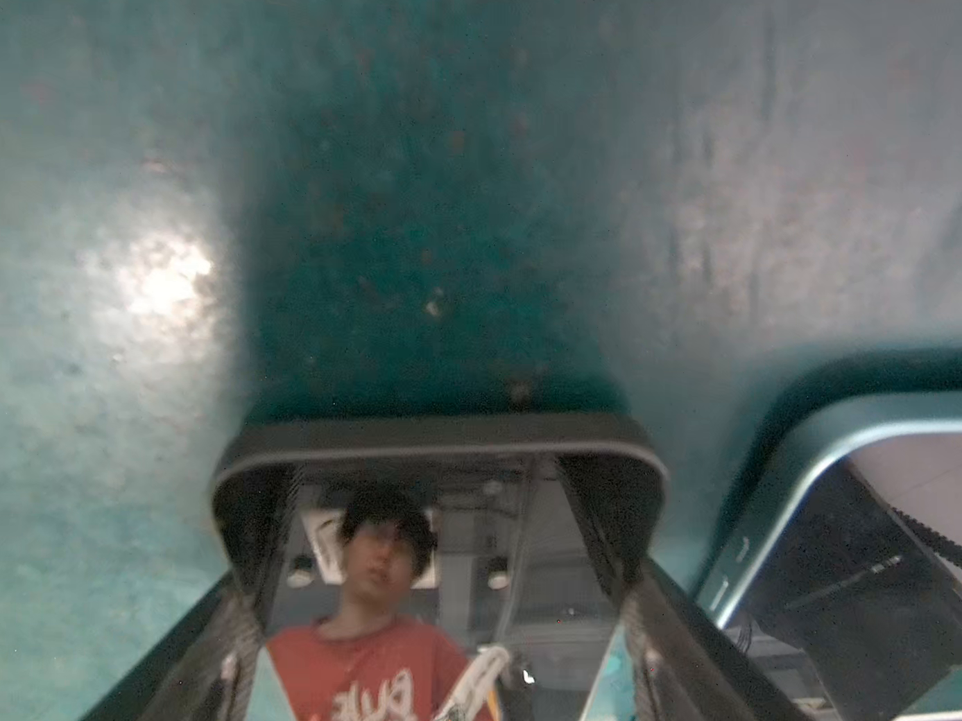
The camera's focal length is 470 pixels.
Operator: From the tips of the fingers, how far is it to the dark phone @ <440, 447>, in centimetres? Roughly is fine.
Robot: 4 cm.
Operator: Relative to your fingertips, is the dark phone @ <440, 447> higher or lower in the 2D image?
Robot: Higher.
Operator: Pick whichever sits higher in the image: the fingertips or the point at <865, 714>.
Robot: The fingertips.
